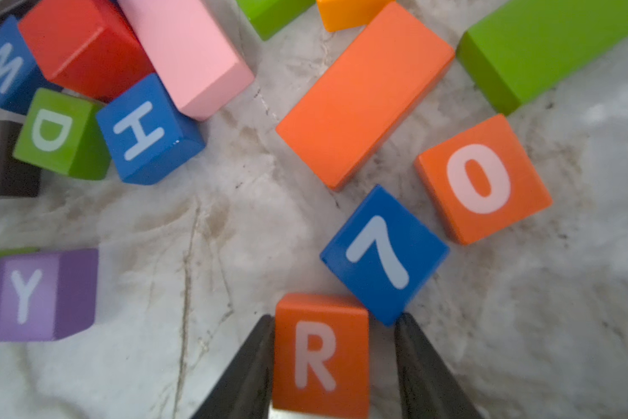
### Cropping in from just one edge, from which edge, top or bottom, would the orange brick at (487,189) survive longer than the pink brick at (202,69)?
top

### Once the image is turned upside down by a half-turn rotation, is the orange brick at (487,189) on the left or right of the pink brick at (202,69)?
left

### Cropping steadily from the left border, which object starts losing pixels first: the orange brick at (487,189) or the pink brick at (202,69)?
the pink brick

### A curtain is raised over the photo from its bottom edge. Which of the pink brick at (202,69) or the orange brick at (487,189) gets covered first?
the orange brick

